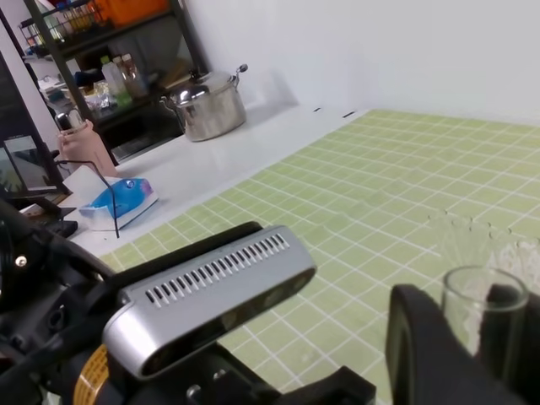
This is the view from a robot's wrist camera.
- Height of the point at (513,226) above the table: 0.0 cm
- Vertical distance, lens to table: 36.5 cm
